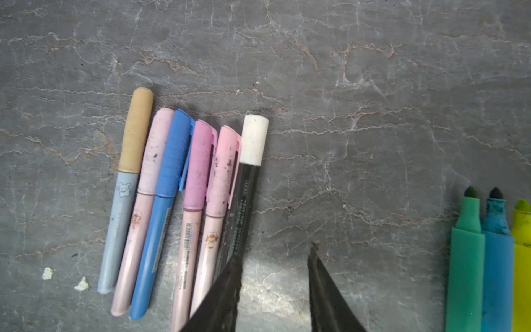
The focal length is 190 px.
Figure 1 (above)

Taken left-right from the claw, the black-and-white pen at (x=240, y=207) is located 0.8 in left.
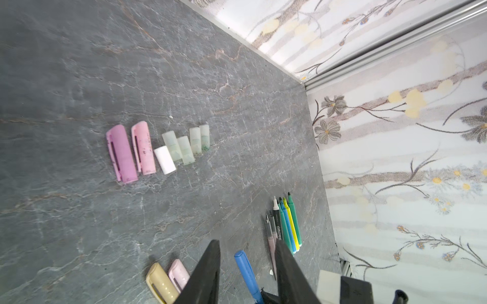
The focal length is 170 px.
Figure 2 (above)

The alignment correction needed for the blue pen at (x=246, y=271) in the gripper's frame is 0.1 in left and 5.2 in down.
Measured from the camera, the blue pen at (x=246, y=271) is 8.3 in away.
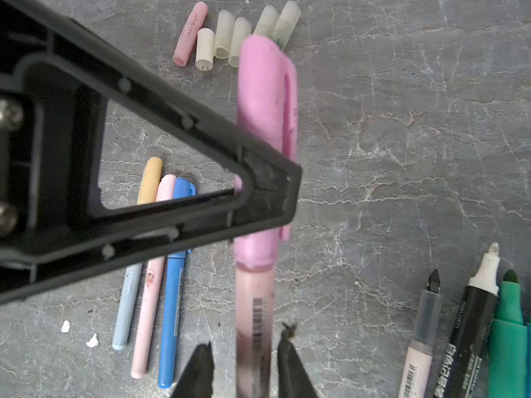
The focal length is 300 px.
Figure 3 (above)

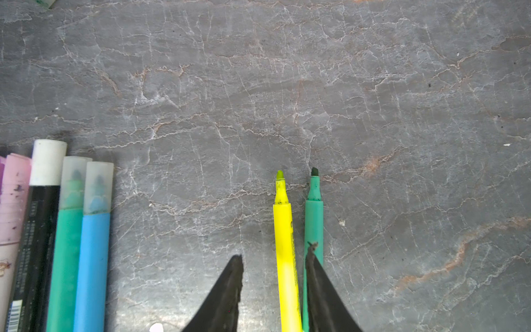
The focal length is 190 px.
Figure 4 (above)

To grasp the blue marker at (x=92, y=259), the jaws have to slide left.
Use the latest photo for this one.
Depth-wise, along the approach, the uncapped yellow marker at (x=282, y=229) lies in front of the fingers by 1.8 in.
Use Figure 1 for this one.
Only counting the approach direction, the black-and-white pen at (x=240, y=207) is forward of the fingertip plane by 1.3 in.
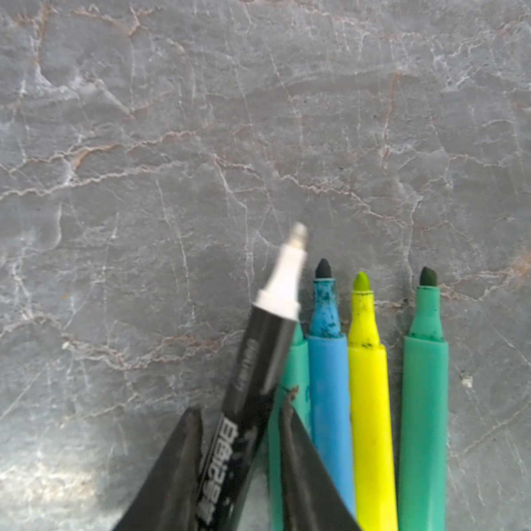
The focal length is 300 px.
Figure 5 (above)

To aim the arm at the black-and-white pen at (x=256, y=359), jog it 0.3 in right and 0.9 in up.
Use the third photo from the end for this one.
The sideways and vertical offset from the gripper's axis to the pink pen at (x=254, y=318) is 0.2 in right and 0.6 in up.
